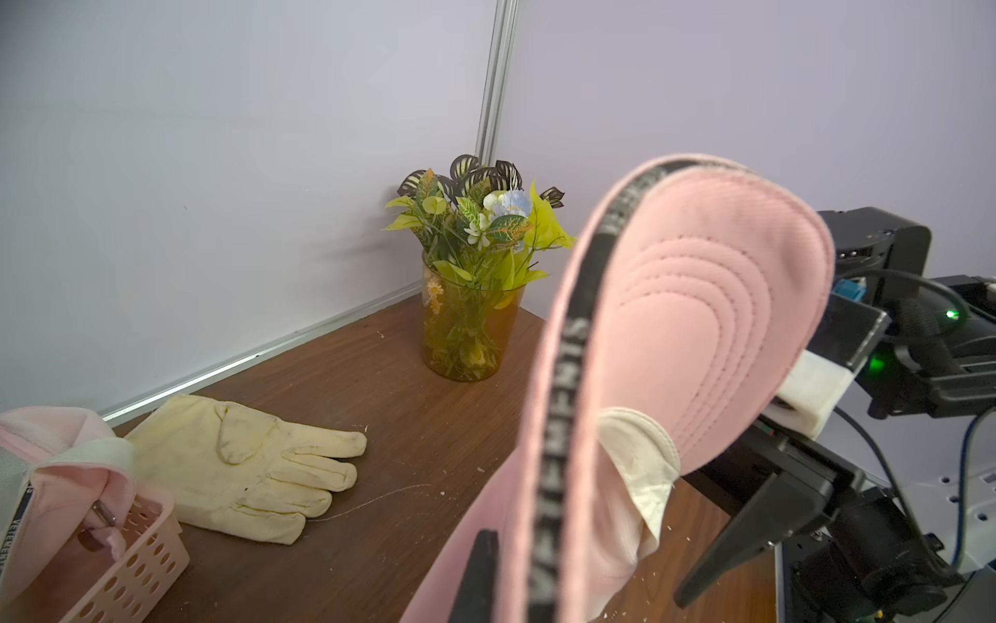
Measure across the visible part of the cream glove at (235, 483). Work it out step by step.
Real size ≈ 13.3 cm
Edges: (224, 532), (253, 409)
Size in the image = √((253 - 224)² + (532 - 409)²) = 126 px
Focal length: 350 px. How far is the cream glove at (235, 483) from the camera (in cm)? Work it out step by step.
Depth = focal length × real size / size in the image = 350 × 13.3 / 126 = 36.9 cm
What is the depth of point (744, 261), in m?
0.093
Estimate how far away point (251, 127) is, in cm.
39.7
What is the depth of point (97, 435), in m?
0.269
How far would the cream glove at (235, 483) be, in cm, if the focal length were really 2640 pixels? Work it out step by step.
Depth = focal length × real size / size in the image = 2640 × 13.3 / 126 = 278.7 cm
